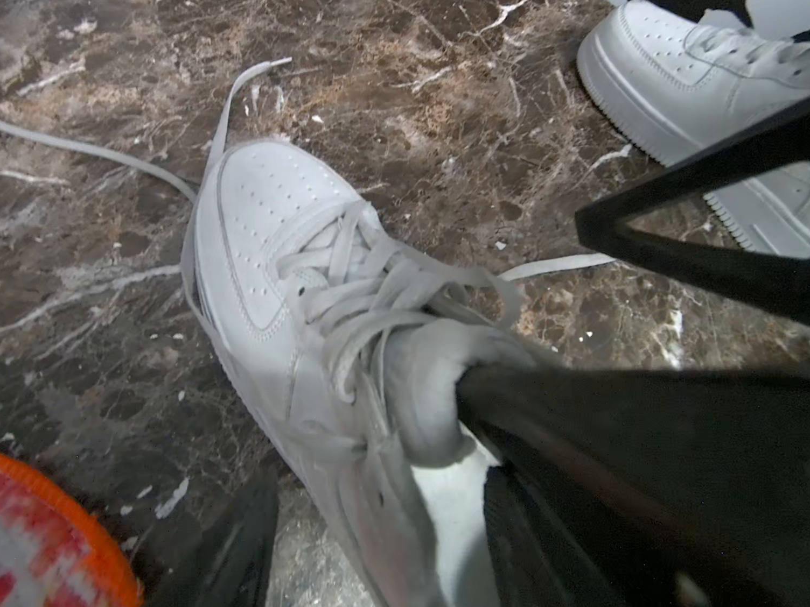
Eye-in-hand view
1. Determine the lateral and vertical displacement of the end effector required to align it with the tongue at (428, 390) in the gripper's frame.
To line the gripper up with the tongue at (428, 390) in its own frame, it should move 1.3 cm to the right and 2.4 cm up.
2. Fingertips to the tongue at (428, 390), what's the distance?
The fingertips are 2.8 cm from the tongue at (428, 390).
